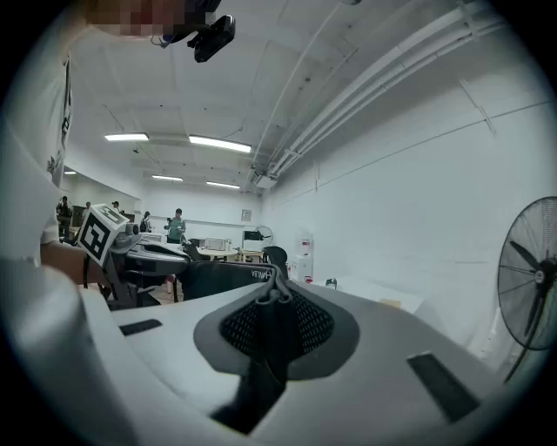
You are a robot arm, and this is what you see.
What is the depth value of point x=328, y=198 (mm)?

2186 millimetres from the camera.

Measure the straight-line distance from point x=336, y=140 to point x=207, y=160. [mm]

That's roughly 4582 millimetres.

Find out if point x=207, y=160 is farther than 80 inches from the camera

yes

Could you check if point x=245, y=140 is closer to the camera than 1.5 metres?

no

